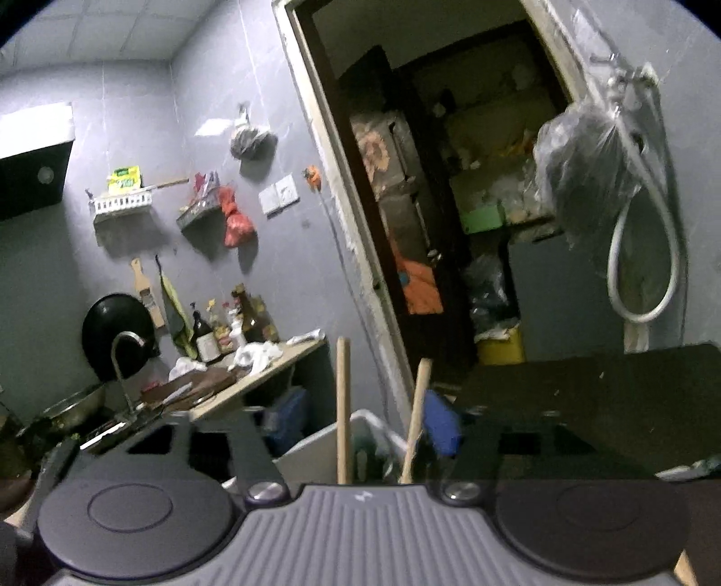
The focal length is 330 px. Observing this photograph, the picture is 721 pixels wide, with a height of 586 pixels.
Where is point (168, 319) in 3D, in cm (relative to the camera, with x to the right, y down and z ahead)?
(-79.2, 2.7, 117.4)

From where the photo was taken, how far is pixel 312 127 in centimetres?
90.7

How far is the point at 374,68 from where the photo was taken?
4.783 feet

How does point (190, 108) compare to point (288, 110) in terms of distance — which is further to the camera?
point (190, 108)

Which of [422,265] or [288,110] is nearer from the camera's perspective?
[288,110]

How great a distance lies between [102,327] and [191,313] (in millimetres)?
414

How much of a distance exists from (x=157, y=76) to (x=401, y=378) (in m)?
1.783

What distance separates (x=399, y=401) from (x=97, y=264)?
1.230 m

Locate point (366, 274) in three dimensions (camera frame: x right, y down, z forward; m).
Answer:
(0.002, -0.116, 0.996)

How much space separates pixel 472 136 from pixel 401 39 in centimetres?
74.8

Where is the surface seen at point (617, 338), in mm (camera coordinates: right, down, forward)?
(871, 88, 915)

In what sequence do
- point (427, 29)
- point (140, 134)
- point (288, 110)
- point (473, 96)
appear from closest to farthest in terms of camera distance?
1. point (288, 110)
2. point (140, 134)
3. point (427, 29)
4. point (473, 96)

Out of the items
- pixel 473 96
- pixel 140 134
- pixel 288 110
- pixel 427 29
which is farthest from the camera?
pixel 473 96

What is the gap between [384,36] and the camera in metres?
1.416

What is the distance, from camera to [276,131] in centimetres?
97.1

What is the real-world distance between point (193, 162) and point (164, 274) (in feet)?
1.662

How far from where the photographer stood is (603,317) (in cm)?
93.2

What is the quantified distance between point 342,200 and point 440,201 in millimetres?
999

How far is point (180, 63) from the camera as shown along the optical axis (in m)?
1.081

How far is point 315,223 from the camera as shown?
1.018 meters

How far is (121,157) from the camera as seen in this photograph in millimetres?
998

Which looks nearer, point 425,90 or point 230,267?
point 230,267

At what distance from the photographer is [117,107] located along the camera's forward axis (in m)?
0.951
